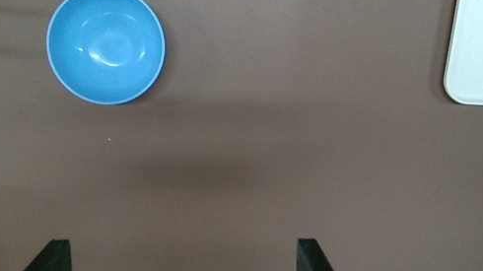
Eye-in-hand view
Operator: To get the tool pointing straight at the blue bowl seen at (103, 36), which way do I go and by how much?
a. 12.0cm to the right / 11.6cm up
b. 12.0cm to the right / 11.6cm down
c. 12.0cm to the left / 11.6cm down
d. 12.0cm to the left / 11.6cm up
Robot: d.
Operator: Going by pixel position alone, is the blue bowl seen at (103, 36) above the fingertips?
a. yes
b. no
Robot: a.
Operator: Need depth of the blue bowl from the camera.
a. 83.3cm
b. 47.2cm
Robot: b.
